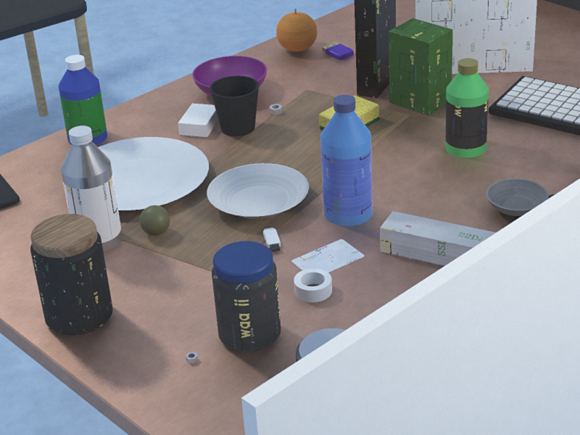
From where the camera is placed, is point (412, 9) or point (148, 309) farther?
point (412, 9)

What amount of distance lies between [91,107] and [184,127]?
151 mm

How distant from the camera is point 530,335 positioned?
4.752ft

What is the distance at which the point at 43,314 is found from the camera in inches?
60.14

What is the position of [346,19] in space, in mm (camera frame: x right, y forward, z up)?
(109, 2307, 379)

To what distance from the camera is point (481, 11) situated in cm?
202.0

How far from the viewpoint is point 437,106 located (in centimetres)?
197.2

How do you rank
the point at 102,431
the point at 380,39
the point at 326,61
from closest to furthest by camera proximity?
1. the point at 380,39
2. the point at 326,61
3. the point at 102,431

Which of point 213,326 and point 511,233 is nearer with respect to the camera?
point 511,233

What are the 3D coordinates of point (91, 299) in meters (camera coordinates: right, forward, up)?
(-0.247, 1.496, -0.102)

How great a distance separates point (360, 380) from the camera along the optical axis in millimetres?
1229

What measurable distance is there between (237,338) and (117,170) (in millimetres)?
499

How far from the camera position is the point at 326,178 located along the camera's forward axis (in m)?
1.674

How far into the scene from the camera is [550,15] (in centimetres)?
227.1

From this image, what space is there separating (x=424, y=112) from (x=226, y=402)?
2.444 feet

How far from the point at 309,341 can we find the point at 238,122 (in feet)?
1.915

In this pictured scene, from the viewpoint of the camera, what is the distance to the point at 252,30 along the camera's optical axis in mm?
3898
